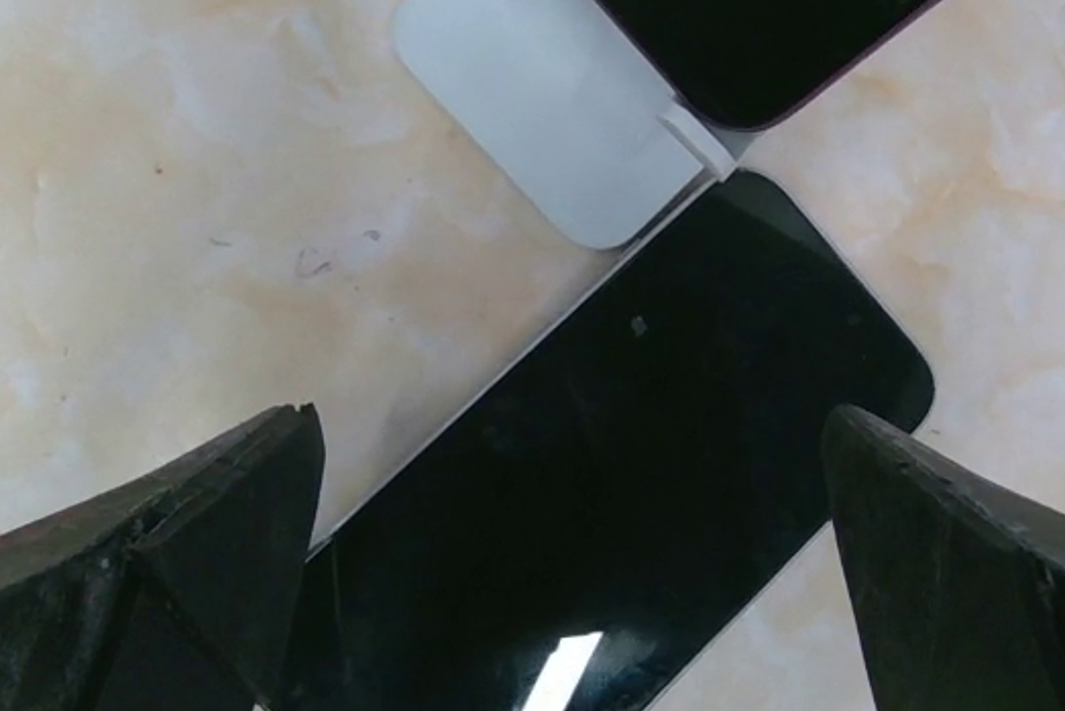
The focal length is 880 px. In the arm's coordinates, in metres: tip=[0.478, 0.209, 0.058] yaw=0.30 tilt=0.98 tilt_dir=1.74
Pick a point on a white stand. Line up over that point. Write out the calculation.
White stand: at (514, 45)
Spot straight below the gripper: (538, 417)
Gap right in the image ≈ -0.007 m
Gap up in the image ≈ 0.075 m
Image right, in the arm's axes = (cos(yaw), sin(yaw)) = (cos(0.30), sin(0.30)) = (0.955, 0.296)
Image up, in the arm's axes = (-sin(yaw), cos(yaw)) = (-0.296, 0.955)
Move = gap right × image right + gap up × image up = -0.007 × (0.955, 0.296) + 0.075 × (-0.296, 0.955) = (-0.029, 0.070) m
New position = tip + move = (0.478, 0.209) + (-0.029, 0.070) = (0.449, 0.279) m
Length of the move = √((-0.029)² + 0.070²) = 0.076 m
Lined up before moving (within 0.02 m)? 0.076 ≥ 0.02, so no
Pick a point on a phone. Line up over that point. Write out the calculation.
Phone: at (520, 591)
Spot straight below the gripper: (538, 417)
Gap right in the image ≈ -0.003 m
Gap up in the image ≈ -0.035 m
Image right, in the arm's axes = (cos(yaw), sin(yaw)) = (cos(0.30), sin(0.30)) = (0.955, 0.296)
Image up, in the arm's axes = (-sin(yaw), cos(yaw)) = (-0.296, 0.955)
Move = gap right × image right + gap up × image up = -0.003 × (0.955, 0.296) + (-0.035) × (-0.296, 0.955) = (0.007, -0.034) m
New position = tip + move = (0.478, 0.209) + (0.007, -0.034) = (0.485, 0.175) m
Length of the move = √(0.007² + (-0.034)²) = 0.035 m
Lined up before moving (within 0.02 m)? 0.035 ≥ 0.02, so no
